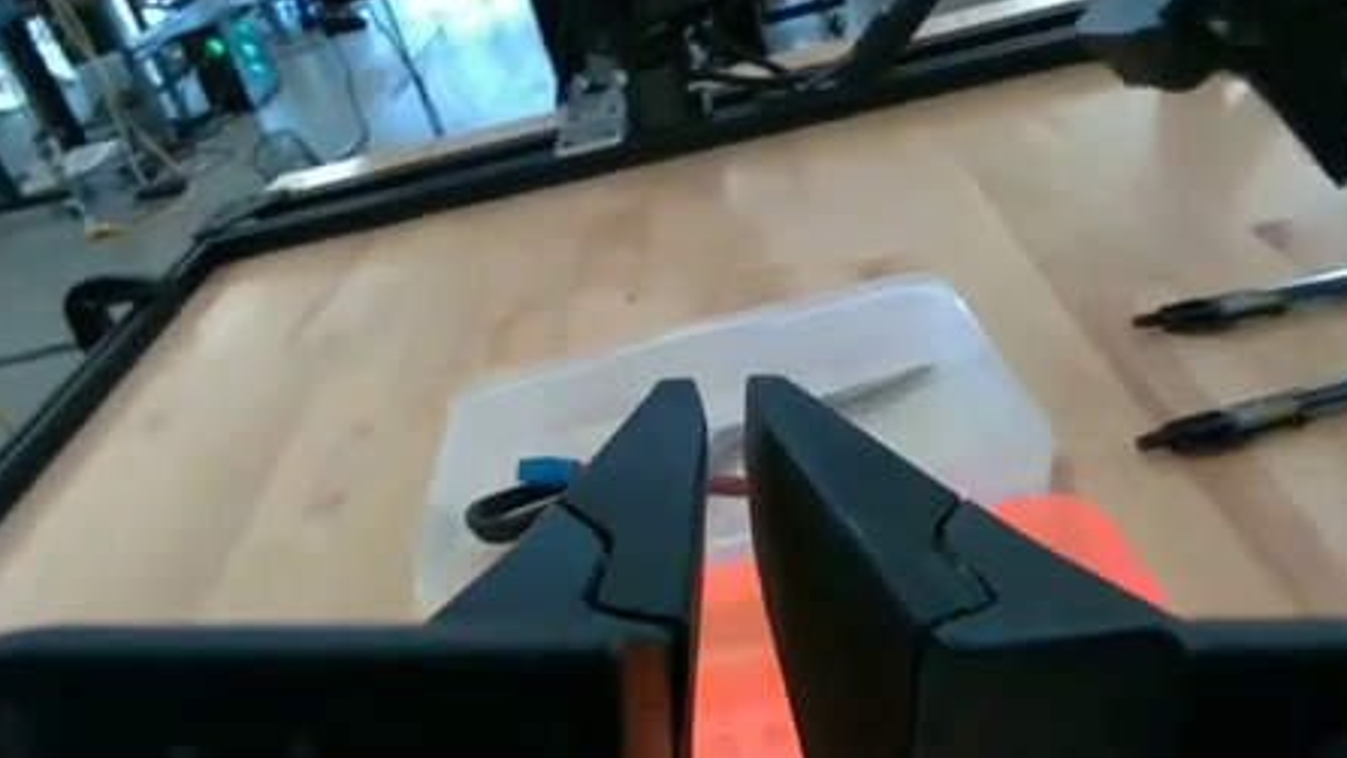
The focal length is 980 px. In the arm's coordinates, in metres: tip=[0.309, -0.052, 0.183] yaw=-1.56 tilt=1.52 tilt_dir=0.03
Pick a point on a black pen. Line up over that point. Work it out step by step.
Black pen: at (1203, 433)
Where the gripper would land: below the picture
Error right in the picture: about 0.154 m
Error up in the picture: about 0.192 m
Picture right, in the arm's axes = (cos(yaw), sin(yaw)) = (cos(-1.56), sin(-1.56)) = (0.011, -1.000)
Picture up, in the arm's axes = (-sin(yaw), cos(yaw)) = (1.000, 0.011)
Move = error right * picture right + error up * picture up = 0.154 * (0.011, -1.000) + 0.192 * (1.000, 0.011) = (0.194, -0.152) m
Goal = tip + move = (0.309, -0.052) + (0.194, -0.152) = (0.503, -0.204) m
Distance to move = sqrt(0.194^2 + (-0.152)^2) = 0.246 m
Lined up already (within 0.02 m)? 0.246 >= 0.02, so no
